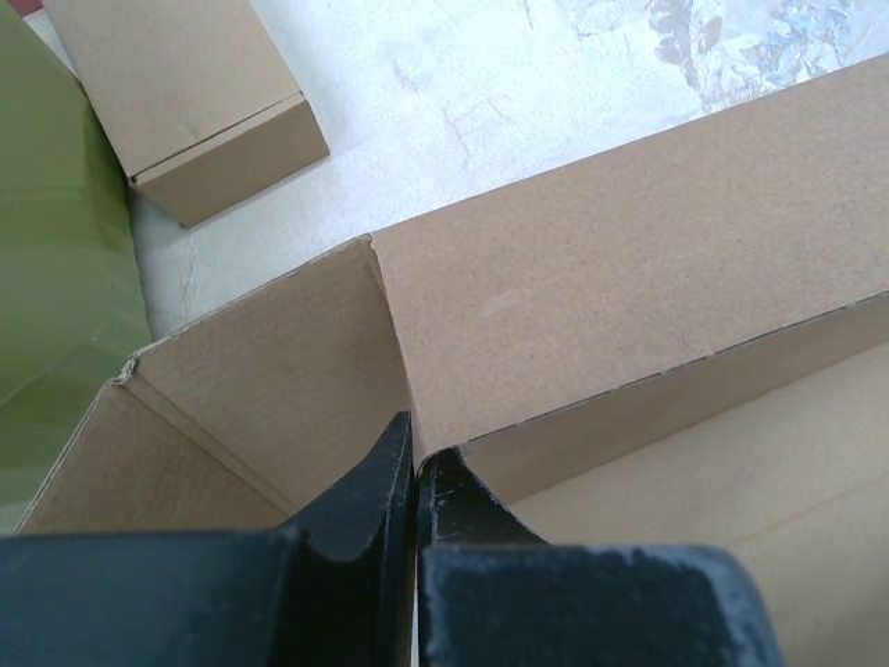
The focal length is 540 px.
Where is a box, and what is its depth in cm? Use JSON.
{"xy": [209, 118], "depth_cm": 25.5}
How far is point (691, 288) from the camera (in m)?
0.11
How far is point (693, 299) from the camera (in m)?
0.11
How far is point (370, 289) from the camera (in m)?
0.15
